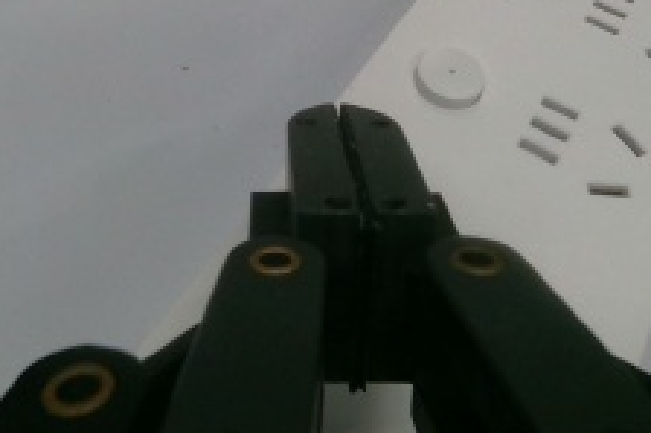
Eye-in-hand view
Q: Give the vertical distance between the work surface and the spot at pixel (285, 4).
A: 0.0 cm.
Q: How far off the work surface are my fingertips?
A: 3.6 cm.
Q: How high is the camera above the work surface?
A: 13.2 cm.
